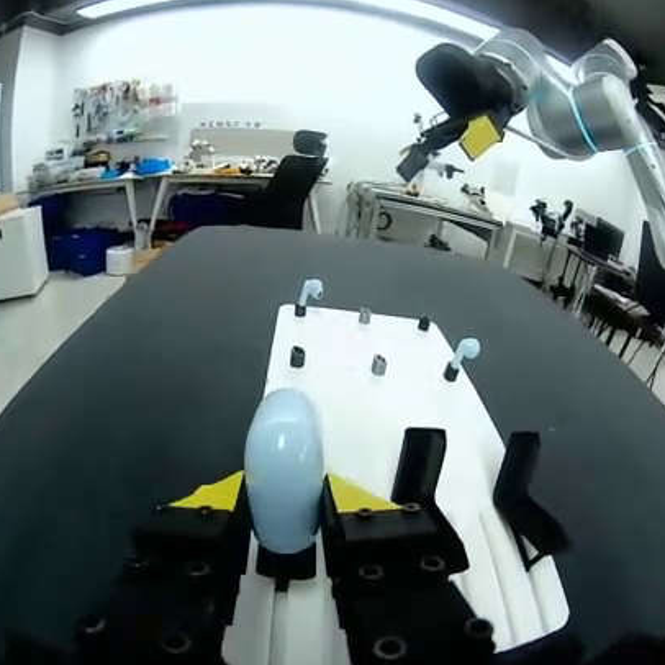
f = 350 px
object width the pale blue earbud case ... 0.02 m
